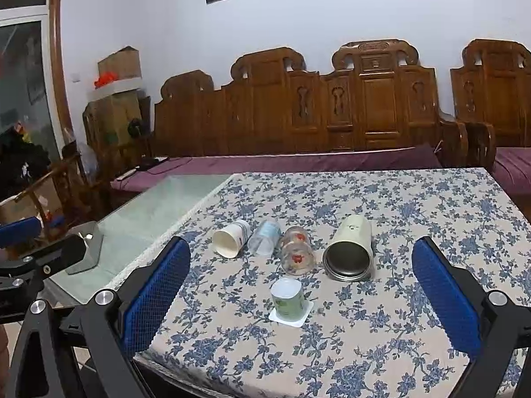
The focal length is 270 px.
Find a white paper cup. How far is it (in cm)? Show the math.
Pixel: (227, 240)
Endpoints: (220, 229), (243, 245)
Span in the image = √((243 − 220)² + (245 − 229)²) = 28 px
Actual span ≈ 6.3 cm
Depth = focal length × actual span ÷ span in the image = 270 × 6.3 ÷ 28 = 60.8 cm
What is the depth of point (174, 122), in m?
2.011
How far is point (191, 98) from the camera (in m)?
1.935
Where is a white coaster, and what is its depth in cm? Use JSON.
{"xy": [311, 304], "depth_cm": 43.5}
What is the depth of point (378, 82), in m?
1.529
